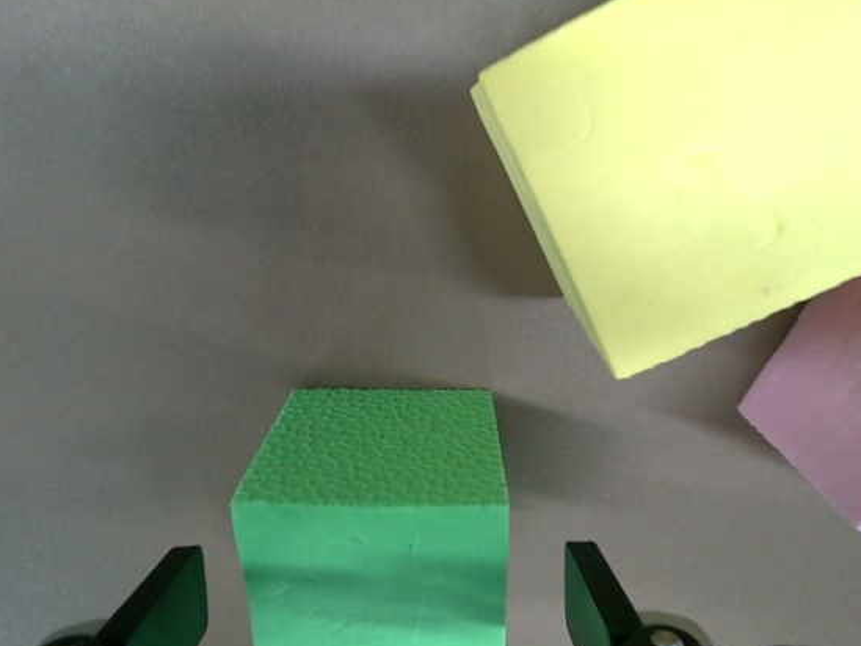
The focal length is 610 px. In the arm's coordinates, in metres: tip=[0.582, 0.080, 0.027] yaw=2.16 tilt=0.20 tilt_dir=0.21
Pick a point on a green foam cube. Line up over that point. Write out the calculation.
Green foam cube: pixel (372, 543)
Spot straight below the gripper: (385, 554)
Offset right in the picture ≈ 0.002 m
Offset up in the picture ≈ 0.024 m
Picture right, in the arm's axes = (cos(yaw), sin(yaw)) = (cos(2.16), sin(2.16)) = (-0.556, 0.831)
Picture up, in the arm's axes = (-sin(yaw), cos(yaw)) = (-0.831, -0.556)
Move = offset right × picture right + offset up × picture up = 0.002 × (-0.556, 0.831) + 0.024 × (-0.831, -0.556) = (-0.021, -0.012) m
New position = tip + move = (0.582, 0.080) + (-0.021, -0.012) = (0.561, 0.068) m
Distance to move = √((-0.021)² + (-0.012)²) = 0.024 m
Lined up already (within 0.02 m)? 0.024 ≥ 0.02, so no
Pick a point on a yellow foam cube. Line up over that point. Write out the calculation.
Yellow foam cube: pixel (704, 160)
Spot straight below the gripper: (385, 554)
Offset right in the picture ≈ 0.060 m
Offset up in the picture ≈ 0.103 m
Picture right, in the arm's axes = (cos(yaw), sin(yaw)) = (cos(2.16), sin(2.16)) = (-0.556, 0.831)
Picture up, in the arm's axes = (-sin(yaw), cos(yaw)) = (-0.831, -0.556)
Move = offset right × picture right + offset up × picture up = 0.060 × (-0.556, 0.831) + 0.103 × (-0.831, -0.556) = (-0.119, -0.007) m
New position = tip + move = (0.582, 0.080) + (-0.119, -0.007) = (0.463, 0.073) m
Distance to move = √((-0.119)² + (-0.007)²) = 0.119 m
Lined up already (within 0.02 m)? 0.119 ≥ 0.02, so no
